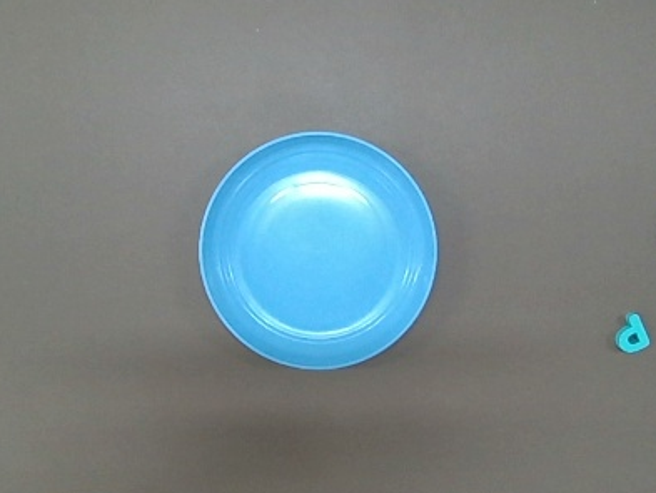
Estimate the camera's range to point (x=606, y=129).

559mm

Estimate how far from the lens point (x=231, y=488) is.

567mm

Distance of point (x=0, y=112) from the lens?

548mm

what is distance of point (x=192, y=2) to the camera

546mm

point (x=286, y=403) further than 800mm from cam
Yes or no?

No

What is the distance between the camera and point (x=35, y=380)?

559mm

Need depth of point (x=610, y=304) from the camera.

567mm

